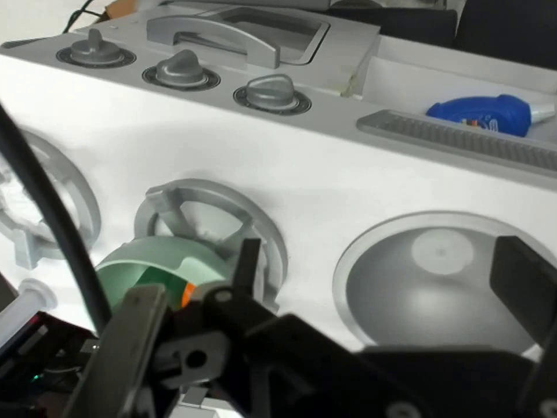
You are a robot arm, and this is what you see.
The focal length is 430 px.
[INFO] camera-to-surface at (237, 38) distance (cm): 37.2
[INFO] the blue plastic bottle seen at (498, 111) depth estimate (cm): 42.8
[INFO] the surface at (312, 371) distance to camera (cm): 8.1
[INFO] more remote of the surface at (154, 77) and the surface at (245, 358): surface at (154, 77)
